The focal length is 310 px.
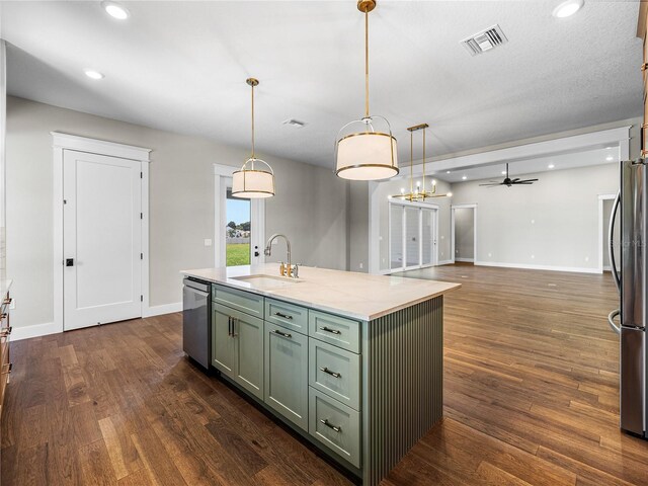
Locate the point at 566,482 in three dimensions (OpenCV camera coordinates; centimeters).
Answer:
(125, 123, 158)

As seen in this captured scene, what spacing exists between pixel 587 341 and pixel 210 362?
414cm

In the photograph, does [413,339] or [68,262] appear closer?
[413,339]

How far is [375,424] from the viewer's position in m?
1.54

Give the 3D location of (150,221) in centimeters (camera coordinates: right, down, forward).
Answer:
(-264, -33, 467)

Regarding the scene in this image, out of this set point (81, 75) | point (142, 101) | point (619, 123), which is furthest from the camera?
point (619, 123)

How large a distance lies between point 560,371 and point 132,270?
5.34 metres

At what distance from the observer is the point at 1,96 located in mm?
2572

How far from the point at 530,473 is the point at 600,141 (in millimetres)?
5074

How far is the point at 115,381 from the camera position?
2668 mm

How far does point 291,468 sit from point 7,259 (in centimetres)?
410

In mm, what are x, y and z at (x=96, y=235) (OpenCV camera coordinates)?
(-3127, -104, 4223)

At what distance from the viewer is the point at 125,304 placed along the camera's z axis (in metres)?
4.47

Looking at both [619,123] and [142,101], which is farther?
[619,123]

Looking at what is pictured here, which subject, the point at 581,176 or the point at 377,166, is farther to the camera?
the point at 581,176

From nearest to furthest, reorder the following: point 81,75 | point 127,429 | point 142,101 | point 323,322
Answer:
point 323,322, point 127,429, point 81,75, point 142,101

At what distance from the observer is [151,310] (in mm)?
4699

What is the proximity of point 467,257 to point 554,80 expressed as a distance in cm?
1051

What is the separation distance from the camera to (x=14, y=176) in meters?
3.59

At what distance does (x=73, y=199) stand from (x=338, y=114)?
12.1 feet

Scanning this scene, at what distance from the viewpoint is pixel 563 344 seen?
3.46 m

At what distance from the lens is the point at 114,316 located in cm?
439

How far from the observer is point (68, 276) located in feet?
13.1
